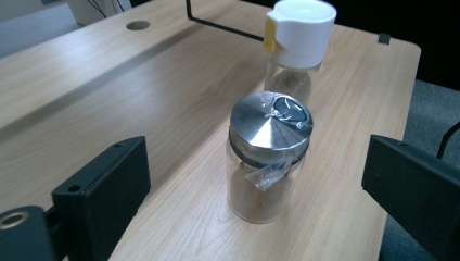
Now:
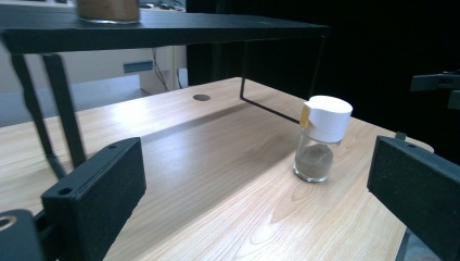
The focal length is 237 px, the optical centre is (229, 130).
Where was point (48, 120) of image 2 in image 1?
out of view
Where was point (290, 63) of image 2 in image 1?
out of view
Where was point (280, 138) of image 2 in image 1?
[246, 67]
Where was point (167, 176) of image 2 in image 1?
hidden
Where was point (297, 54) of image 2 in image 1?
out of view
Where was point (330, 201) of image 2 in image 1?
[313, 141]
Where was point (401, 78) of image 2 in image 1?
out of view
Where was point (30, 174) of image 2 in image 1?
out of view
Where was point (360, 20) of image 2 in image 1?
out of view
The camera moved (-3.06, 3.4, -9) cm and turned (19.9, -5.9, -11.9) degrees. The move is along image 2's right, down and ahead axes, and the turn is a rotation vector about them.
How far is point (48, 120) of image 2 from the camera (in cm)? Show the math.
Match in image 1: out of view, so can't triangulate
Estimated depth ~ 53.1 cm
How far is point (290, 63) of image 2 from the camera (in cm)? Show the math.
Match in image 1: out of view, so can't triangulate
Estimated depth ~ 128.8 cm
